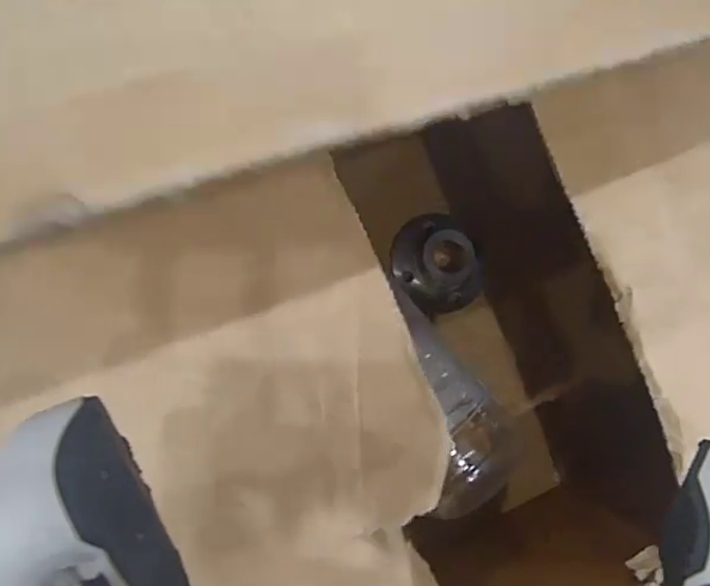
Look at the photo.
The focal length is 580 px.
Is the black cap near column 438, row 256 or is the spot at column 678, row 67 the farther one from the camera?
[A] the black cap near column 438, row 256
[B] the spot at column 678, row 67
[A]
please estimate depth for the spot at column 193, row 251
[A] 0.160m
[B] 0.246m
[A]
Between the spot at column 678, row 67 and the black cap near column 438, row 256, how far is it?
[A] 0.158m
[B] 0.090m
[A]
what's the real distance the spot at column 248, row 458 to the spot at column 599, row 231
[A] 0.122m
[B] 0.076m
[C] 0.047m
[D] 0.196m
[A]
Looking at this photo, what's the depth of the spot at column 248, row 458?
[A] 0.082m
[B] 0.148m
[B]
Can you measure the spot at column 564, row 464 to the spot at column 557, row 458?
0.006m
